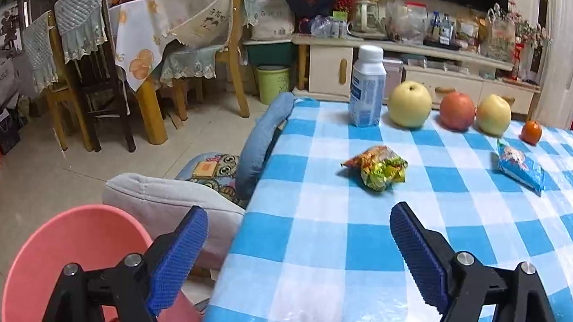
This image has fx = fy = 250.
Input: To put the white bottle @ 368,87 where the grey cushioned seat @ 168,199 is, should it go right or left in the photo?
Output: Left
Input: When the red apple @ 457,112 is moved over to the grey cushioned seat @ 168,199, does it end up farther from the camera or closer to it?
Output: Closer
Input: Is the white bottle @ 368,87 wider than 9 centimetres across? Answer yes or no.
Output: No
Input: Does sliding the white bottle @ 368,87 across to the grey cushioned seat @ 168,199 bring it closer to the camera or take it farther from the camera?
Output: Closer
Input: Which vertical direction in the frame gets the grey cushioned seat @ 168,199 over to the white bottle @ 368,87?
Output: Up
